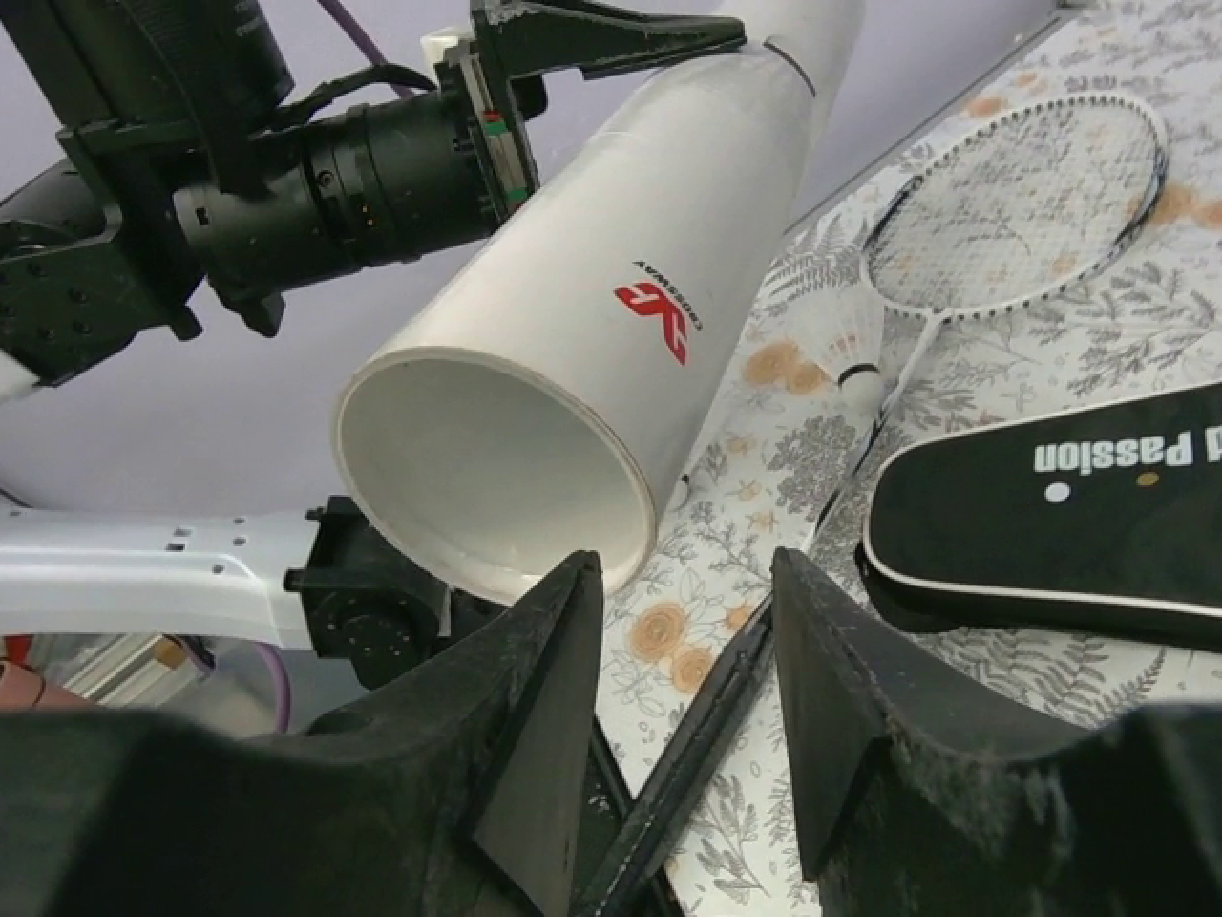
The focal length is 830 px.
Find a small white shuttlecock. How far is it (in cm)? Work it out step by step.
Position in the image: (835, 314)
Edge pixels: (805, 353), (881, 351)
Apparent span = sqrt((881 - 805)^2 + (353 - 351)^2) = 76 px
Physical span: about 5.5 cm
Depth = focal length * physical span / apparent span = 830 * 5.5 / 76 = 60.1 cm
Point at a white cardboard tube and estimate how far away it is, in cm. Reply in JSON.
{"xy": [522, 411], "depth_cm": 16.1}
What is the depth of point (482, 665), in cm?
9.1
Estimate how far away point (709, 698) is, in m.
0.410
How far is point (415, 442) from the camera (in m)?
0.162
